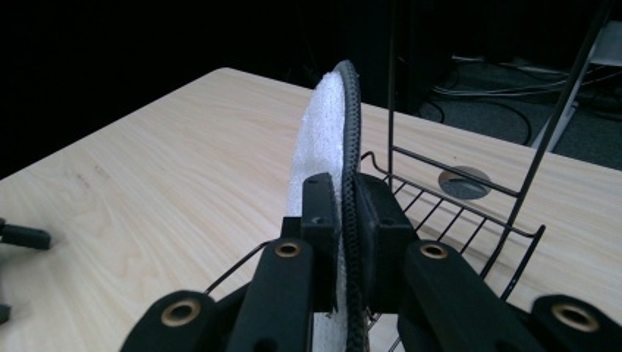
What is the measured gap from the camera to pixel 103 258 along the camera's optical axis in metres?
0.32

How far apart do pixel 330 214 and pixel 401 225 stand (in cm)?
1.7

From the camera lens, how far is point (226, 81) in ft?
1.97

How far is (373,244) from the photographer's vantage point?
74 mm

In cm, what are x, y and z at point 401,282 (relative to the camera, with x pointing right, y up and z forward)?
(2.1, -2.5, 7.5)

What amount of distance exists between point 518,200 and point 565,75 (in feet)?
5.19

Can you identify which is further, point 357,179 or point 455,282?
point 357,179

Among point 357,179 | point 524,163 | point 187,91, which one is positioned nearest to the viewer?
point 357,179

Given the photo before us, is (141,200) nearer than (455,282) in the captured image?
No

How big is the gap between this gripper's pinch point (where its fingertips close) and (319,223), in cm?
3.6

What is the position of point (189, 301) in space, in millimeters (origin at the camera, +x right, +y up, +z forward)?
(-21, -22, 57)

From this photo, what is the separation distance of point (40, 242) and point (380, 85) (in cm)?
122.4

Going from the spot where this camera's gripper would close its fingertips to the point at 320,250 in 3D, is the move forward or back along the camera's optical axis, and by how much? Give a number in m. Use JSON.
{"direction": "back", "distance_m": 0.037}

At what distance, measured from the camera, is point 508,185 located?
0.986 feet

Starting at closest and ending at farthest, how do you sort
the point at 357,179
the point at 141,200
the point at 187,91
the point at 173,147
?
the point at 357,179
the point at 141,200
the point at 173,147
the point at 187,91

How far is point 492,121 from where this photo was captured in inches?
51.72

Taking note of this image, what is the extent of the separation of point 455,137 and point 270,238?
0.24 meters

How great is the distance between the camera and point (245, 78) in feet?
1.96

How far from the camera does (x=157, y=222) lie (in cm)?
35.0

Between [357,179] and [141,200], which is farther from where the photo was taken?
[141,200]

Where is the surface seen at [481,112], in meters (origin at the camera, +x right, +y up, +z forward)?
(0.739, 0.274, 1.368)

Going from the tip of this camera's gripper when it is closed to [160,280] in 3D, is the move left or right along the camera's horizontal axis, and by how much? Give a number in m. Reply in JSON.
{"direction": "left", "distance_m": 0.146}

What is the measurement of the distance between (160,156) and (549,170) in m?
0.46

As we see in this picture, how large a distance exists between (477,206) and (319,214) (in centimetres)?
25.8

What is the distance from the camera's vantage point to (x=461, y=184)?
311mm

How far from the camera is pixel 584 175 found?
29.3cm

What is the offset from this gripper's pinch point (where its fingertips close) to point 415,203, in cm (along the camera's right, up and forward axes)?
(9.2, -2.0, 19.1)
